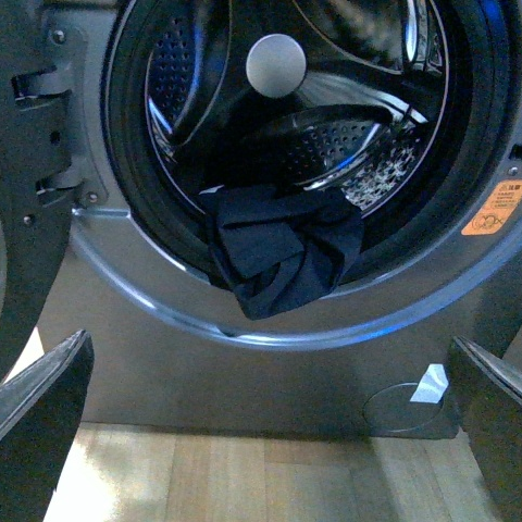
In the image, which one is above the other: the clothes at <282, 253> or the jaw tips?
the clothes at <282, 253>
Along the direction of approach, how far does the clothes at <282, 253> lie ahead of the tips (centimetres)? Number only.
33.8
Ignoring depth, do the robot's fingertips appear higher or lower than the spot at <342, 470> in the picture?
higher
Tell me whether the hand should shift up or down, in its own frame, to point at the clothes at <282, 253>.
down
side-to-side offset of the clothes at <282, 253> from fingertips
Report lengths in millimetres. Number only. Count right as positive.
52
